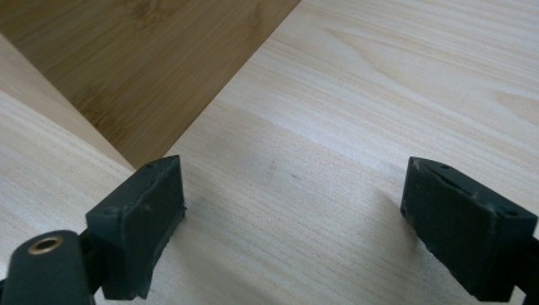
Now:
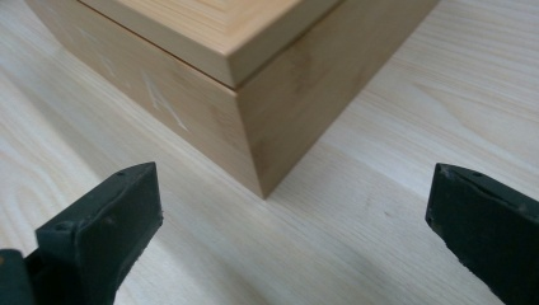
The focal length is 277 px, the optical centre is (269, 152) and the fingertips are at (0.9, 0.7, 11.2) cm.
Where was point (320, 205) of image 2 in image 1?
[215, 175]
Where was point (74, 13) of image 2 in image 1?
out of view
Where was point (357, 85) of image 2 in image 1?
[258, 31]
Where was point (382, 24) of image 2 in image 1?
out of view
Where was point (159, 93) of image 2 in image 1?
out of view
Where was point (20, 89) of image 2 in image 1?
out of view
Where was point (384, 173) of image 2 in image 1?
[291, 129]
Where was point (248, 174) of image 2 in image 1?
[105, 144]
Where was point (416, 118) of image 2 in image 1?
[326, 66]
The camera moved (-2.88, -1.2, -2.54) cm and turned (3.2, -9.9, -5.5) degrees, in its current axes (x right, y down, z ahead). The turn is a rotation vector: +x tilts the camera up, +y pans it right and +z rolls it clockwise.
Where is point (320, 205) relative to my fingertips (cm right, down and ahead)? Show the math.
Same point in image 1: (215, 175)
Lens distortion: small
With the camera's turn undone = (215, 175) rotated by (-3.2, 9.9, 5.5) degrees = (261, 187)
Parallax in x = 261 - 320 = -59 px
Pixels from centre = 261 - 269 = -8 px
Depth = (focal length × move right - pixels from centre × move ahead) / parallax = (277 × (-2.88) - (-8) × (-2.54)) / (-59) = (-797.76 - 20.32) / (-59) = -818.08 / (-59) = 13.9 cm
Right of the camera = (x - centre x) × depth / focal length = (320 - 269) × 13.9 / 277 = 2.6 cm
Down from the camera = (y - centre y) × depth / focal length = (205 - 152) × 13.9 / 277 = 2.7 cm
Offset = (right, down, depth) - fingertips = (2.6, 2.7, 13.9) - (0.9, 0.7, 11.2) = (1.7, 2.0, 2.7) cm
Is that point where the fingertips would close? no
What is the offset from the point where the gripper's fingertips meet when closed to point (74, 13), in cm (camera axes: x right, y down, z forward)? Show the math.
Same point in image 1: out of view, so can't triangulate
Depth by eye ≈ 13.5 cm
Right of the camera = (x - centre x) × depth / focal length = (74 - 269) × 13.5 / 277 = -9.5 cm
Down from the camera = (y - centre y) × depth / focal length = (13 - 152) × 13.5 / 277 = -6.8 cm
Offset = (right, down, depth) - fingertips = (-9.5, -6.8, 13.5) - (0.9, 0.7, 11.2) = (-10.4, -7.5, 2.3) cm
Is that point where the fingertips would close? no
